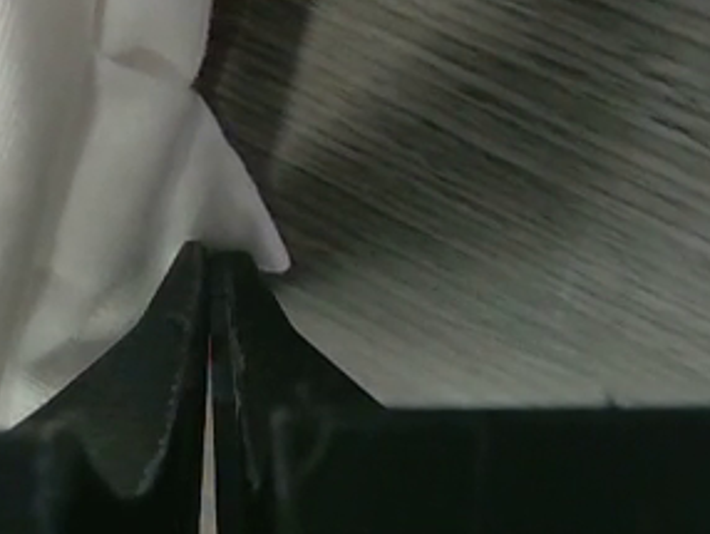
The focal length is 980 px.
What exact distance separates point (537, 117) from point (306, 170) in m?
0.03

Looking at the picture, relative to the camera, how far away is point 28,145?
0.314 ft

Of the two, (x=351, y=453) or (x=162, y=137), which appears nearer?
(x=351, y=453)

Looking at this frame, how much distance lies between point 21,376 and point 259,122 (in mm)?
46

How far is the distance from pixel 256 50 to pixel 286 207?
25 mm

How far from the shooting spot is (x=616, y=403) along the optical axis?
0.14 metres

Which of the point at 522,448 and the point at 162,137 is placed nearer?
the point at 522,448

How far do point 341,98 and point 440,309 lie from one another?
0.111 feet

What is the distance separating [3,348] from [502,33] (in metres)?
0.07

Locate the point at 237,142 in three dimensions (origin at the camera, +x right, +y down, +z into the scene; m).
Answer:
(-0.017, -0.017, 0.134)

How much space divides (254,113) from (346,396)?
0.165 feet

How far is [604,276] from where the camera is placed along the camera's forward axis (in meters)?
0.12

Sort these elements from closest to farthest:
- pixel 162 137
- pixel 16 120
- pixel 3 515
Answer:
pixel 3 515
pixel 16 120
pixel 162 137

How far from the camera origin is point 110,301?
0.421ft

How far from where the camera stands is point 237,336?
0.11 m

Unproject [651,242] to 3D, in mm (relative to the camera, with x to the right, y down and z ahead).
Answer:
(34, -3, 118)

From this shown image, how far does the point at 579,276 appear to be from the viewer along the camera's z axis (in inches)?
4.92

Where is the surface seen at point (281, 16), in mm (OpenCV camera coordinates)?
(-9, -31, 118)

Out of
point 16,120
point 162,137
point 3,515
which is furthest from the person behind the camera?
point 162,137

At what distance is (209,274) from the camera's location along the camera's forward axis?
0.13 metres

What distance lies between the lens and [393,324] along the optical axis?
0.14 metres

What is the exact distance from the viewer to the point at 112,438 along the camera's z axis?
7.9 centimetres
